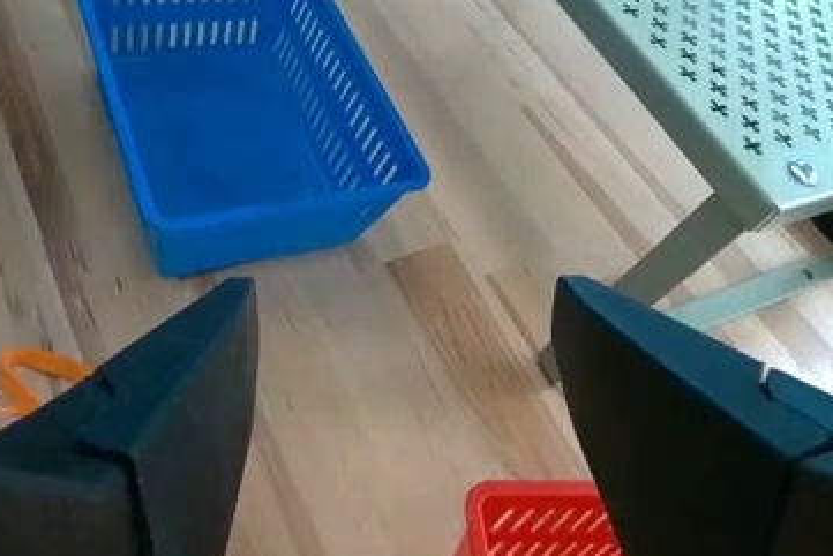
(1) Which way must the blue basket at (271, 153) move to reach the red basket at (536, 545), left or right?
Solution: right
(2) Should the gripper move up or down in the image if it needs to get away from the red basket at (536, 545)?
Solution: up
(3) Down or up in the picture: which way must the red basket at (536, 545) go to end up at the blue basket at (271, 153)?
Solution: up
